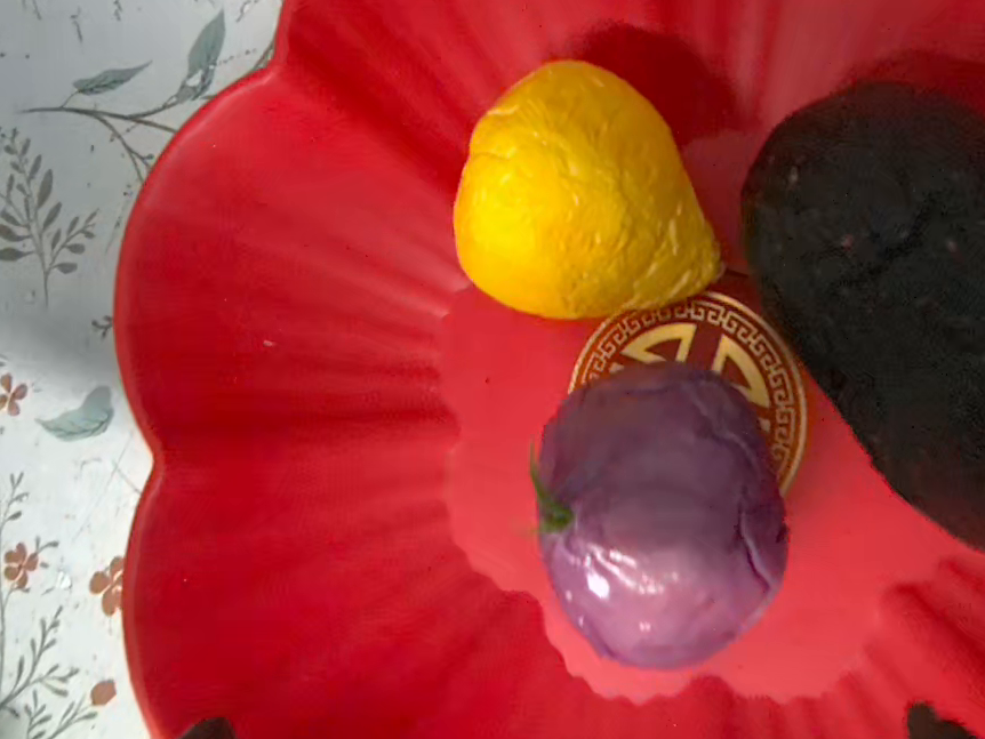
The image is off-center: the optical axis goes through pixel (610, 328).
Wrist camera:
Taking the camera as the origin, where is the round gold emblem? Express it as x, y, z in mm along x right, y down, z forward.
(31, 1, 193)
